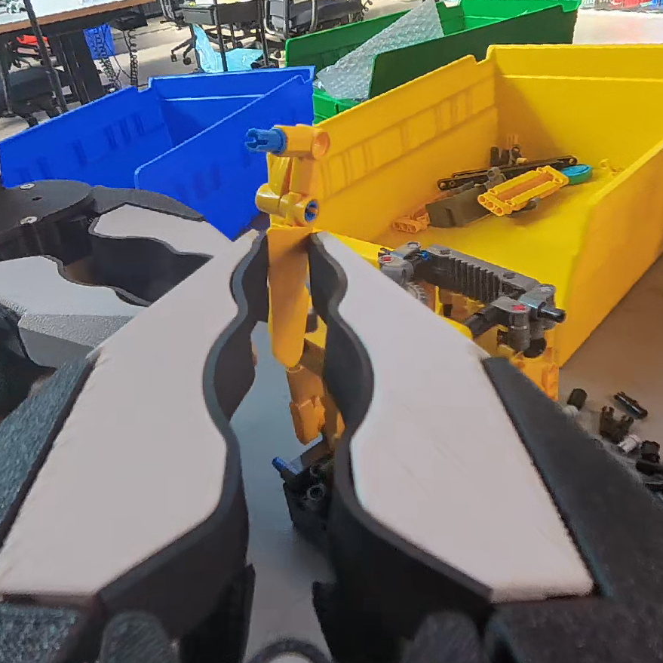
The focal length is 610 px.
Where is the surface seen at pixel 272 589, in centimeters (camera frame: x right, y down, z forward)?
(-2.4, 10.2, 24.8)

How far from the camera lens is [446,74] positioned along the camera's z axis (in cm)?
50.1

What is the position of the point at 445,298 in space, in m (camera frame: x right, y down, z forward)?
(0.049, -0.015, 0.266)

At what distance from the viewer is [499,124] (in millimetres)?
569

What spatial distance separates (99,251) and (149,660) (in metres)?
0.174

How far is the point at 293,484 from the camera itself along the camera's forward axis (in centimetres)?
25.1

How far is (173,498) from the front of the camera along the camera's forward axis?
73 millimetres

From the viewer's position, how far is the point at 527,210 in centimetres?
46.6

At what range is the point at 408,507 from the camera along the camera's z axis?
0.242ft

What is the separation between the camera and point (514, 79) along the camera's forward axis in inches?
21.18

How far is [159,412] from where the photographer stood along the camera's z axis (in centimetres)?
8.4

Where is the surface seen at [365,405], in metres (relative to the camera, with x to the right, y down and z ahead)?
(0.005, 0.012, 0.100)

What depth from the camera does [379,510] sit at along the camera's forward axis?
0.073 m
